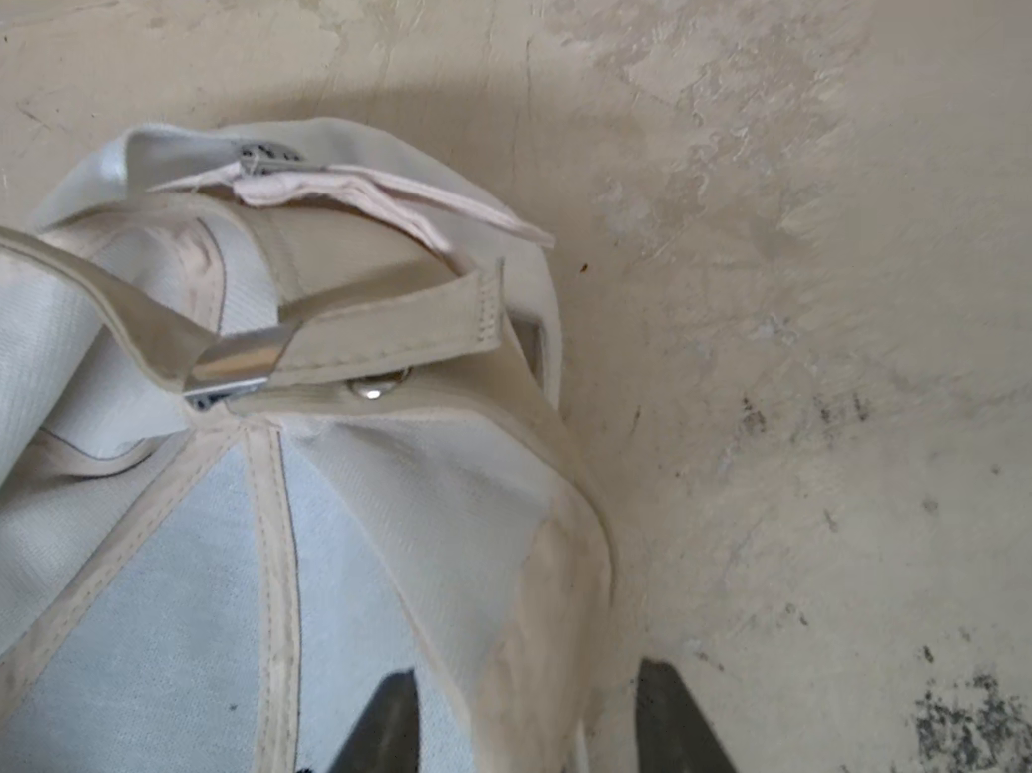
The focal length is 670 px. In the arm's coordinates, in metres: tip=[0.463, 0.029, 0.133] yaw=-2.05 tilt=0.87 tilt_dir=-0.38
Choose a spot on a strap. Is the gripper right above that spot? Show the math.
Strap: at (387, 336)
Where the gripper would land: (567, 669)
Offset right in the picture ~ -0.026 m
Offset up in the picture ~ 0.057 m
Picture right, in the arm's axes = (cos(yaw), sin(yaw)) = (cos(-2.05), sin(-2.05)) = (-0.461, -0.887)
Picture up, in the arm's axes = (-sin(yaw), cos(yaw)) = (0.887, -0.461)
Move = offset right * picture right + offset up * picture up = -0.026 * (-0.461, -0.887) + 0.057 * (0.887, -0.461) = (0.063, -0.003) m
New position = tip + move = (0.463, 0.029) + (0.063, -0.003) = (0.526, 0.026) m
Distance to move = sqrt(0.063**2 + (-0.003)**2) = 0.063 m
Lined up (within 0.02 m)? 0.063 >= 0.02, so no
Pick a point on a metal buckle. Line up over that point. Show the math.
Metal buckle: at (236, 363)
Where the gripper would land: (567, 669)
Offset right in the picture ~ -0.059 m
Offset up in the picture ~ 0.055 m
Picture right, in the arm's axes = (cos(yaw), sin(yaw)) = (cos(-2.05), sin(-2.05)) = (-0.461, -0.887)
Picture up, in the arm's axes = (-sin(yaw), cos(yaw)) = (0.887, -0.461)
Move = offset right * picture right + offset up * picture up = -0.059 * (-0.461, -0.887) + 0.055 * (0.887, -0.461) = (0.076, 0.027) m
New position = tip + move = (0.463, 0.029) + (0.076, 0.027) = (0.539, 0.056) m
Distance to move = sqrt(0.076**2 + 0.027**2) = 0.081 m
Lined up already (within 0.02 m)? 0.081 >= 0.02, so no
